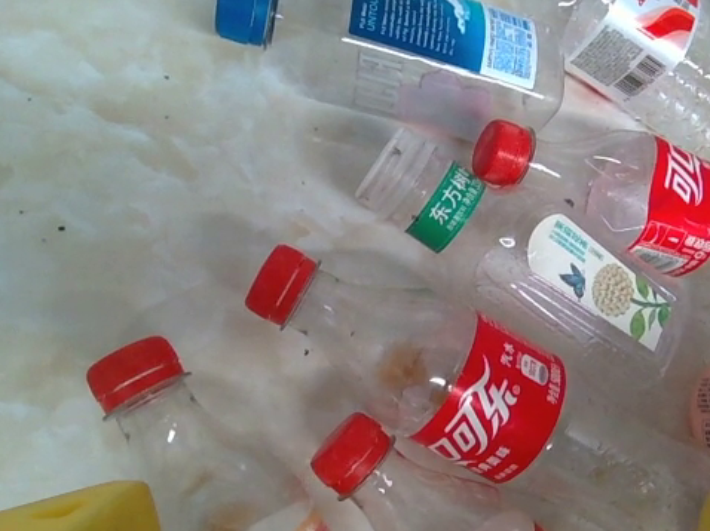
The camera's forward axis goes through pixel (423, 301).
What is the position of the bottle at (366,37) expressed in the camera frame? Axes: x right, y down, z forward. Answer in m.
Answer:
-0.024, -0.112, 0.246
